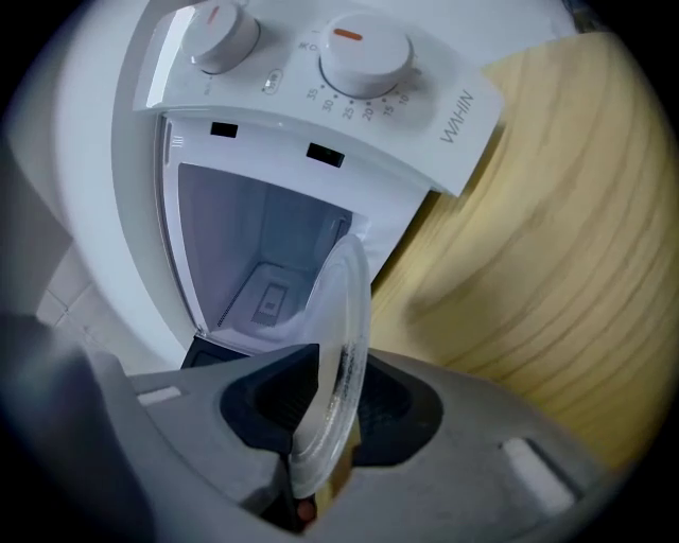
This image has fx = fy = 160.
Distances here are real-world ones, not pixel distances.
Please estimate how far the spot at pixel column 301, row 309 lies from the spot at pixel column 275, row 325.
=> 74 mm
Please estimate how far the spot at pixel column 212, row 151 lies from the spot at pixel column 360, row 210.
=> 125 mm
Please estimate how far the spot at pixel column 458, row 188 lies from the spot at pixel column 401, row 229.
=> 56 mm
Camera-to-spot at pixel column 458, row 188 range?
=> 78 mm
